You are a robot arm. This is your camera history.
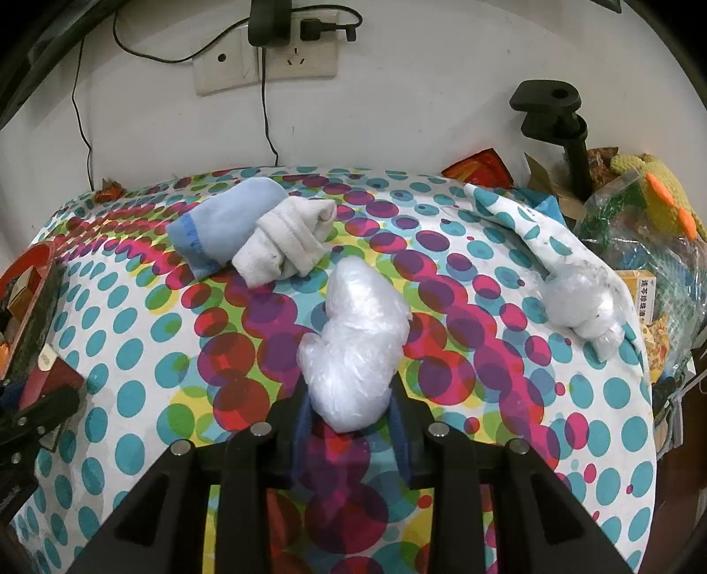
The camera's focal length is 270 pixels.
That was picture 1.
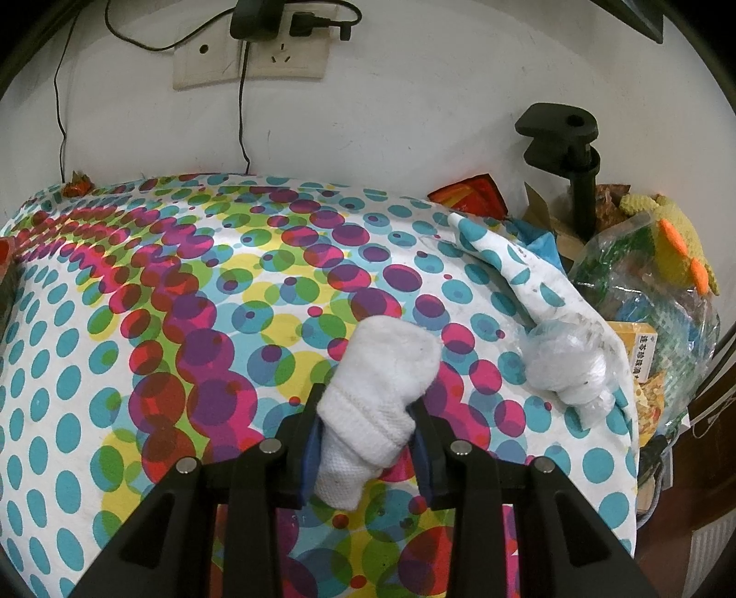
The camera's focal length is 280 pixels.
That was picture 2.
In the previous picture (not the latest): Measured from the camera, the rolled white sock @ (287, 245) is one hundred fifty millimetres away.
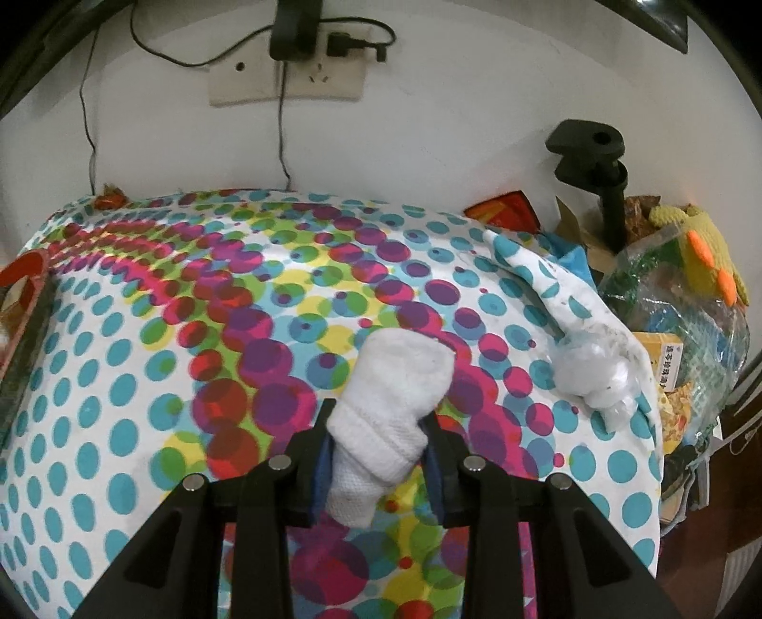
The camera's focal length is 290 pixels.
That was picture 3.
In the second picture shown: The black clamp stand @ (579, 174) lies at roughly one hundred seventy-four millimetres from the camera.
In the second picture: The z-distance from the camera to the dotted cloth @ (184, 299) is one hundred fifty-two millimetres.
